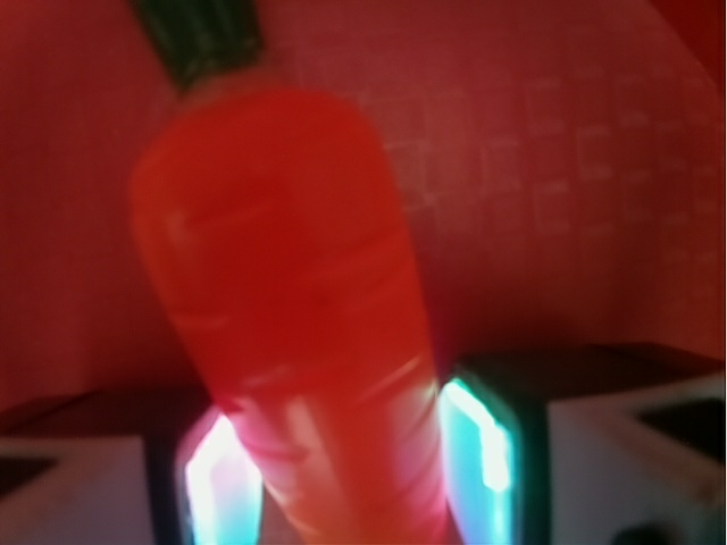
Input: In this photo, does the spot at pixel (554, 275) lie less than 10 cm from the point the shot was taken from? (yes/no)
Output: Yes
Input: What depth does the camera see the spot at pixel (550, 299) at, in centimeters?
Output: 6.8
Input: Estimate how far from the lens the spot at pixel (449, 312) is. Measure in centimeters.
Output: 6.7
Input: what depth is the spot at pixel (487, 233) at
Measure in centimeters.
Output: 6.5
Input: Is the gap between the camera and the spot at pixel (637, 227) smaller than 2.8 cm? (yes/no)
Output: No
